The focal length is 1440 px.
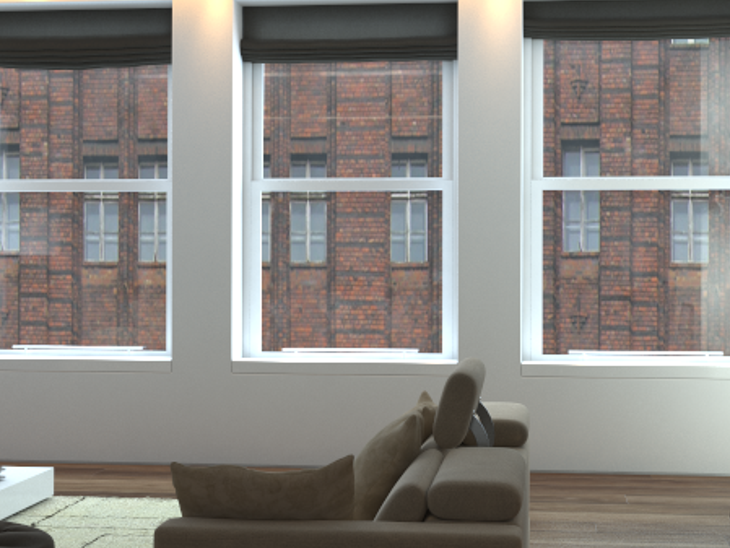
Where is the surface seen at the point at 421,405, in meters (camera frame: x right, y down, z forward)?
(0.22, 0.51, 5.62)

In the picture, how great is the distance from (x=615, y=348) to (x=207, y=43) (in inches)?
129

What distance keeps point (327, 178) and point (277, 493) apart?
5.69m

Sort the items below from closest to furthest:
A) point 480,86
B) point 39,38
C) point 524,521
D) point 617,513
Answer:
1. point 524,521
2. point 617,513
3. point 480,86
4. point 39,38

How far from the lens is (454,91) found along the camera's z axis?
30.8ft

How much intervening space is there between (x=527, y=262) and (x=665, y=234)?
2.95 feet

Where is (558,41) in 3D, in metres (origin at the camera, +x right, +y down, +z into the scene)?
(1.26, -1.51, 9.33)

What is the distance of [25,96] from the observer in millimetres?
9777

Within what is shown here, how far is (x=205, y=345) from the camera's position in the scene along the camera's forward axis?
926cm

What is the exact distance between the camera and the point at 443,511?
4.04 m

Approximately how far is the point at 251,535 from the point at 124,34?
6.27 meters

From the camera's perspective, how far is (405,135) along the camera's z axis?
9.46m

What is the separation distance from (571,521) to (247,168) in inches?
137

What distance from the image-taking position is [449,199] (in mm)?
9385

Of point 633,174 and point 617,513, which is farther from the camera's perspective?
point 633,174

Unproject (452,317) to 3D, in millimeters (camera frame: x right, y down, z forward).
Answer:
(572, 285, 9392)

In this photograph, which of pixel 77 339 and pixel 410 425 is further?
pixel 77 339

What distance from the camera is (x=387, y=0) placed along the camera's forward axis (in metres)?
9.29

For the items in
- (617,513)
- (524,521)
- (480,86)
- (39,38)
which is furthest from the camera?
(39,38)

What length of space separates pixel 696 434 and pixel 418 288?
6.52ft

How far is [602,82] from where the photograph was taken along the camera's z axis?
930cm

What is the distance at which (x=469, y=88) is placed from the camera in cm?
903

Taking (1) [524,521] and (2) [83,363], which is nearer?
(1) [524,521]
